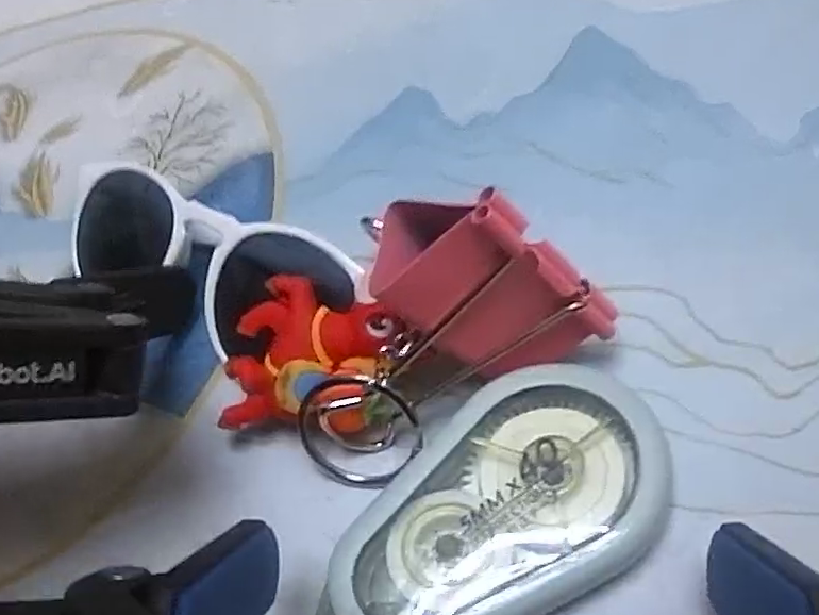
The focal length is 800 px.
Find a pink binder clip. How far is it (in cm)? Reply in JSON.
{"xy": [504, 301], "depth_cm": 17.1}
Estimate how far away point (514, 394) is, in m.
0.180
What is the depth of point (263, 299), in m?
0.191
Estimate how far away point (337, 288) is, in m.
0.189
